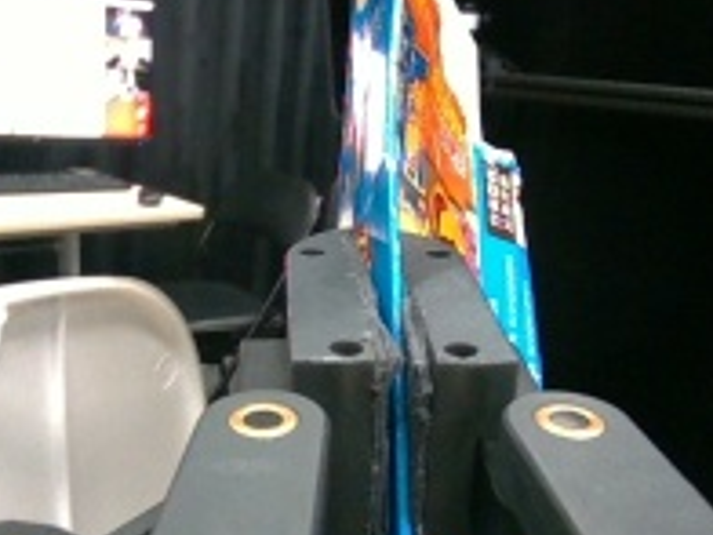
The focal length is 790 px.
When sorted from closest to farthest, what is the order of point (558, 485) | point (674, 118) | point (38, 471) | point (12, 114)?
point (558, 485), point (38, 471), point (674, 118), point (12, 114)

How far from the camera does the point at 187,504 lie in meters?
0.064

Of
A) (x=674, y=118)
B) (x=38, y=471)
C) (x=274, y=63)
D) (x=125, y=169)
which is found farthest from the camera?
(x=274, y=63)

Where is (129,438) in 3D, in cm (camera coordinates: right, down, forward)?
(-5.5, 4.1, 18.5)

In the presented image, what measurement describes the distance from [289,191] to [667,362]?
1157 millimetres

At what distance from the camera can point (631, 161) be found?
123.0 centimetres

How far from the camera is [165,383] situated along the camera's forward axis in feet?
0.643

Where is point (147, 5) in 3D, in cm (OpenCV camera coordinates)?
(-54.7, -68.0, 206.5)

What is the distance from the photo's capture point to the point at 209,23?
7.660 feet

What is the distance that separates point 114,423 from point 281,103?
2.496 metres

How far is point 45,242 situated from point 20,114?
1.066 ft

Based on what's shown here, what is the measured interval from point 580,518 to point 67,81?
2077mm

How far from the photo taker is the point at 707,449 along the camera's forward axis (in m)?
1.160

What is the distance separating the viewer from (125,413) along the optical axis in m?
0.181

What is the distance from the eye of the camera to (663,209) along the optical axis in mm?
1194

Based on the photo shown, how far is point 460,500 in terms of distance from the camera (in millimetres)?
88

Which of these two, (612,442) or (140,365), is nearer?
(612,442)

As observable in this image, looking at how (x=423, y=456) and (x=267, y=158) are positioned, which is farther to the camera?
(x=267, y=158)

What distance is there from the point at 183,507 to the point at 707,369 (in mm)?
1218

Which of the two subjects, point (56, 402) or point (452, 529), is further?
point (56, 402)

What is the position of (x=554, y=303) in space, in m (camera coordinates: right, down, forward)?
(0.334, 0.064, 1.356)

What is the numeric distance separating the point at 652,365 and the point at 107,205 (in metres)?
1.151

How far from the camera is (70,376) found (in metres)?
0.161
